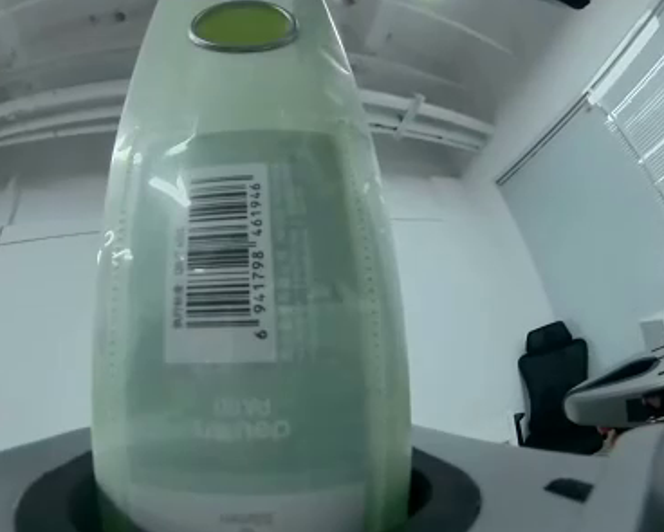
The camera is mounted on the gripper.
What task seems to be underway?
Handling or scanning a barcoded package

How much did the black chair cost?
Can't tell from the photo

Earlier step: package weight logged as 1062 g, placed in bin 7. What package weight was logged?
The logged package weight was 1062 g.

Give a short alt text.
Green plastic-wrapped item with a barcode, close up

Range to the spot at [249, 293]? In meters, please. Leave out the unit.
0.062

